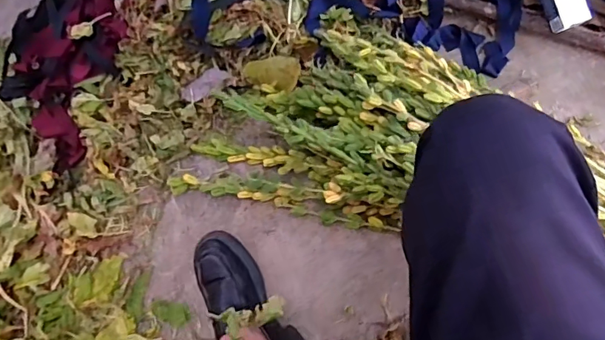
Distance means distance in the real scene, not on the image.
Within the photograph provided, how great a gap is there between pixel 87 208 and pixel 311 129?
37.4 cm

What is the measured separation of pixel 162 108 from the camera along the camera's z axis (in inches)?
31.34

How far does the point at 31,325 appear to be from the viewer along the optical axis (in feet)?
2.437

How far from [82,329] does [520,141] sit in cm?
68.5

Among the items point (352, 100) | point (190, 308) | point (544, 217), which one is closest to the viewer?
point (544, 217)

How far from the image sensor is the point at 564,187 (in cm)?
29.9

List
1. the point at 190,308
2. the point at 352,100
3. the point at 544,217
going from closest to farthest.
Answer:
the point at 544,217, the point at 352,100, the point at 190,308

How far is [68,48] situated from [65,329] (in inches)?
16.54

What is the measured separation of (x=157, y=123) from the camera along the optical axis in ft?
2.621

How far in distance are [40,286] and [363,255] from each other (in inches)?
18.72

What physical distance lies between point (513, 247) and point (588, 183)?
9.0cm

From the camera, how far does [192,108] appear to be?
30.71 inches

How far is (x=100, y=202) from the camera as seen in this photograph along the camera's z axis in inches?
31.14

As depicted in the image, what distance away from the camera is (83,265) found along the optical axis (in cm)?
77.6

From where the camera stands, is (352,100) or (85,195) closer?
(352,100)

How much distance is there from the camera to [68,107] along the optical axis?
778mm

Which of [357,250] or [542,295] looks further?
[357,250]

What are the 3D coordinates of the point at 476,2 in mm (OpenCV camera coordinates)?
(300, -289, 756)

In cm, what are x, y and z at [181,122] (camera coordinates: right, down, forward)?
(-19.1, -7.9, 80.6)

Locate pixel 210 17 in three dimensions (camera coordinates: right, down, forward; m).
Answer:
(-0.138, -0.239, 0.749)

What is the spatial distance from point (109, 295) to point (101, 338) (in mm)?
64

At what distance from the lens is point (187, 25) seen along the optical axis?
2.450 feet
